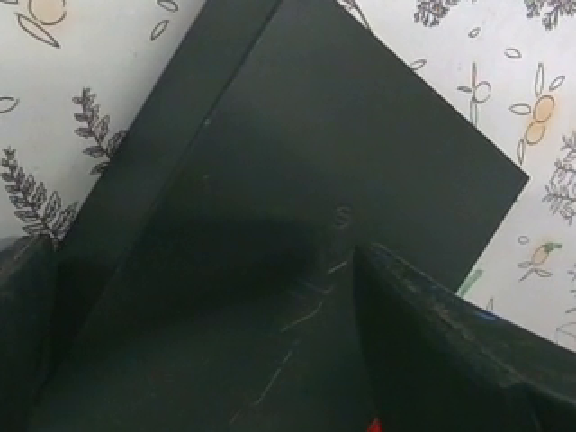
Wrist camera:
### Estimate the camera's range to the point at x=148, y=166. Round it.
About 14 centimetres.

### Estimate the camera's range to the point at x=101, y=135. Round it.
About 15 centimetres.

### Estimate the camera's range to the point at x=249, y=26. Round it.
About 14 centimetres.

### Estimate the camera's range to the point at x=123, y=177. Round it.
About 15 centimetres.

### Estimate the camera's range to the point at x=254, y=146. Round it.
About 14 centimetres.

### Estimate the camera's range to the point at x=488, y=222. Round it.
About 19 centimetres.

